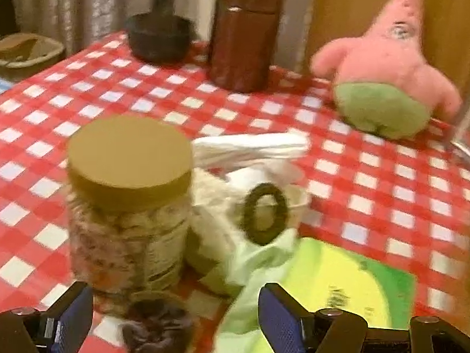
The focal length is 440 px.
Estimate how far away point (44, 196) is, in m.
0.462
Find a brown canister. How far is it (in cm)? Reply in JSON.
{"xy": [250, 0], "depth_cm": 61.1}
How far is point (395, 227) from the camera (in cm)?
45.8
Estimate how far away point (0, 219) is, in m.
0.426
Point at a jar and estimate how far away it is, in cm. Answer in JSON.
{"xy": [129, 168], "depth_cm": 29.3}
